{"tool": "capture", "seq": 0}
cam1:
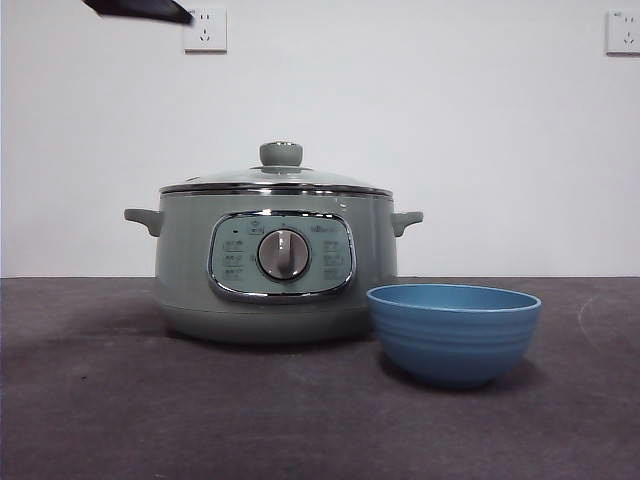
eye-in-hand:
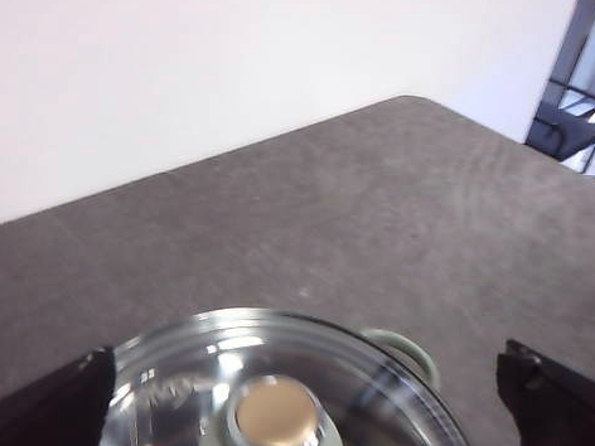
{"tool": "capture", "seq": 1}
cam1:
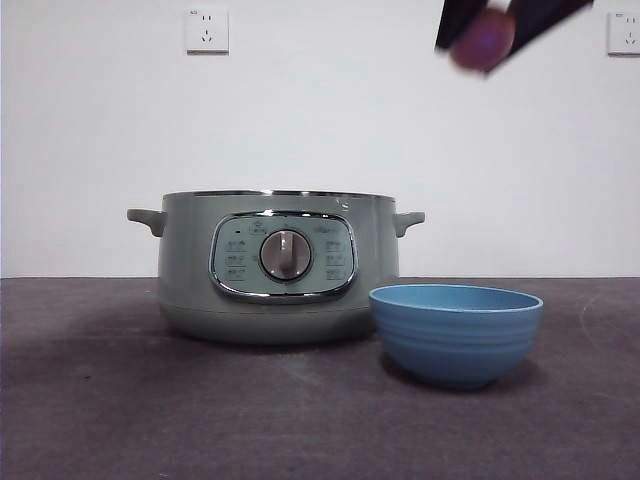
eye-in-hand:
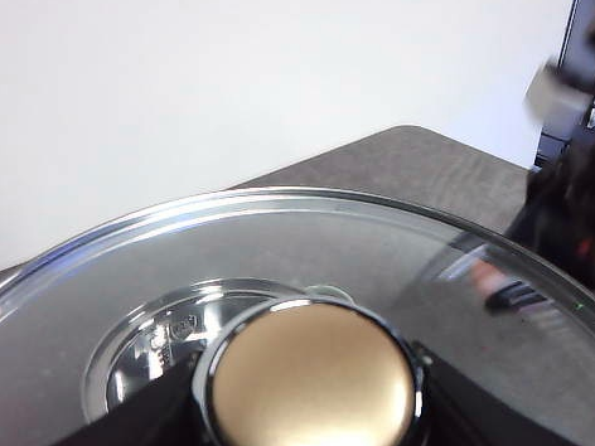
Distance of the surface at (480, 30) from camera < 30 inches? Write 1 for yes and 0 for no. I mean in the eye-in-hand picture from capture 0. 0
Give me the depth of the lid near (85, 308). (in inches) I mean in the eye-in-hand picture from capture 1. 7.0 inches
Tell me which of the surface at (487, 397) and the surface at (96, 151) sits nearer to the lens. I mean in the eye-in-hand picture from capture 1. the surface at (487, 397)
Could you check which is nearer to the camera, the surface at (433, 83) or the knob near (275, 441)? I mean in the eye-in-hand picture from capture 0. the knob near (275, 441)
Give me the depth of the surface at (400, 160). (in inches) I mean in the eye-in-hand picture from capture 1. 44.9 inches
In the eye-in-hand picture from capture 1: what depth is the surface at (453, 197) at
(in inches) 39.8 inches
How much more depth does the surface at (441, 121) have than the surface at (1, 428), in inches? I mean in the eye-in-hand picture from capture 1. 49.5 inches
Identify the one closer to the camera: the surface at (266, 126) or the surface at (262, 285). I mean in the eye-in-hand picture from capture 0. the surface at (262, 285)
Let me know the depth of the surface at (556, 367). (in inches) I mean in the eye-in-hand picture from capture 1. 6.6 inches
